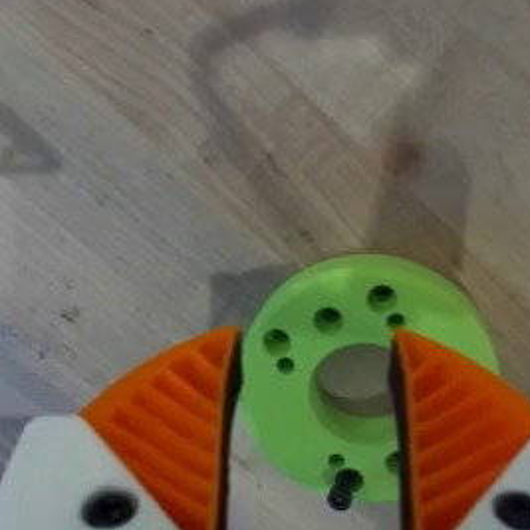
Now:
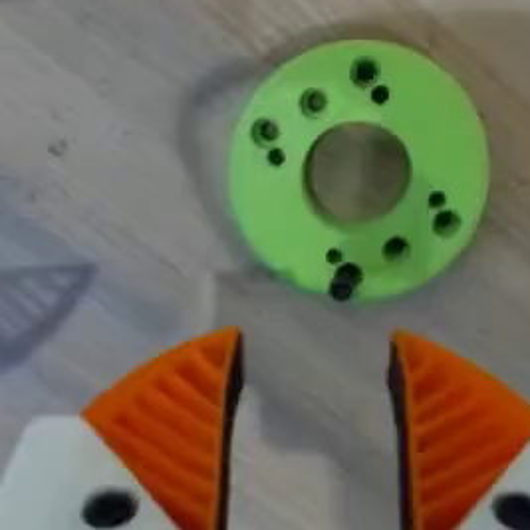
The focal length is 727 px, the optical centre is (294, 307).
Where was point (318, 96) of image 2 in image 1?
[331, 311]
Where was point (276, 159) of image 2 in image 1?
[286, 367]
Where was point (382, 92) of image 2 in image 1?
[396, 317]
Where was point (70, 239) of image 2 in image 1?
[77, 397]
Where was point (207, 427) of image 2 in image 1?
on the gripper
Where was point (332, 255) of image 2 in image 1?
[334, 459]
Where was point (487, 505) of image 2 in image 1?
on the gripper
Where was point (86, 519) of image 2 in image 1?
on the gripper
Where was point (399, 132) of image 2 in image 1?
hidden
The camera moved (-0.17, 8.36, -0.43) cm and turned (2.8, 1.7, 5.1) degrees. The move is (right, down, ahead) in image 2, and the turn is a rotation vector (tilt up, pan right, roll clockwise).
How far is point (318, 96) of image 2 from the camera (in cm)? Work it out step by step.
Same point in image 1: (331, 311)
Lens distortion: small
Without the rotation = (331, 311) rotated by (-2.8, -1.7, -5.1) degrees = (311, 344)
Shift in y = 344 - 96 = 248 px
Pixels from centre = 344 - 307 = 37 px
Depth = (focal length * move down - pixels from centre * move ahead) / shift = (727 * 8.36 - 37 * (-0.43)) / 248 = (6077.72 - (-15.91)) / 248 = 6093.63 / 248 = 24.6 cm
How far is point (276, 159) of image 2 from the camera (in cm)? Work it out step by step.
Same point in image 1: (286, 367)
Lens distortion: small
Without the rotation = (286, 367) rotated by (-2.8, -1.7, -5.1) degrees = (271, 404)
Shift in y = 404 - 159 = 245 px
Pixels from centre = 404 - 307 = 97 px
Depth = (focal length * move down - pixels from centre * move ahead) / shift = (727 * 8.36 - 97 * (-0.43)) / 245 = (6077.72 - (-41.71)) / 245 = 6119.43 / 245 = 25.0 cm
